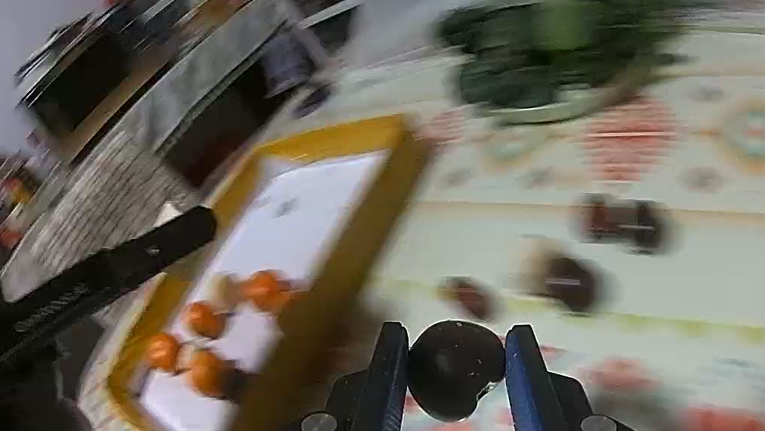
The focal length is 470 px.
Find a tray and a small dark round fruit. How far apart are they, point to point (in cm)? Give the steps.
Tray: at (382, 224), depth ≈ 34.5 cm
Small dark round fruit: at (456, 371), depth ≈ 11.0 cm
Gap in the image plane ≈ 6.2 cm
Depth gap = 34.5 - 11.0 = 23.5 cm
Distance = √(gap in the image plane² + depth gap²) = √(6.2² + 23.5²) = 24.3 cm
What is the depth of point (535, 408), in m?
0.085
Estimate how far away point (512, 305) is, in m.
0.257
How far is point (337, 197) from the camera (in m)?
0.416
